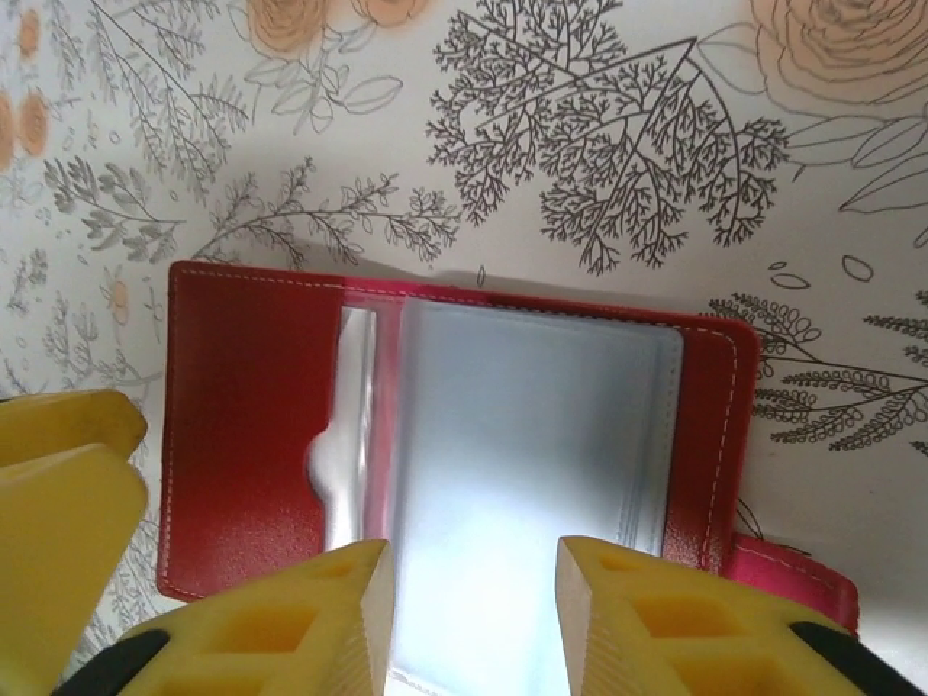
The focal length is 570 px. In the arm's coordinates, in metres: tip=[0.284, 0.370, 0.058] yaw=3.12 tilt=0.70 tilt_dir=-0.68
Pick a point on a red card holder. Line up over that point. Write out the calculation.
Red card holder: at (253, 332)
Where the gripper would land: (565, 505)
Error right in the picture ≈ -0.086 m
Error up in the picture ≈ 0.039 m
Picture right, in the arm's axes = (cos(yaw), sin(yaw)) = (cos(3.12), sin(3.12)) = (-1.000, 0.022)
Picture up, in the arm's axes = (-sin(yaw), cos(yaw)) = (-0.022, -1.000)
Move = error right × picture right + error up × picture up = -0.086 × (-1.000, 0.022) + 0.039 × (-0.022, -1.000) = (0.085, -0.041) m
Target = tip + move = (0.284, 0.370) + (0.085, -0.041) = (0.369, 0.329) m
Distance to move = √(0.085² + (-0.041)²) = 0.094 m
Lined up before the move (within 0.02 m)? 0.094 ≥ 0.02, so no
